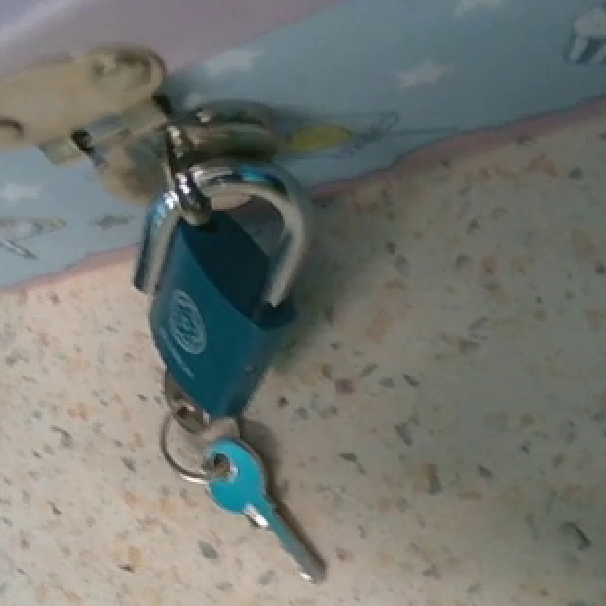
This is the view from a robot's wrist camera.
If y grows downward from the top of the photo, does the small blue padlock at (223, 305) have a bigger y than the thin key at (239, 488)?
no
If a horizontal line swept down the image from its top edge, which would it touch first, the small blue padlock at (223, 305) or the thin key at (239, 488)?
the small blue padlock
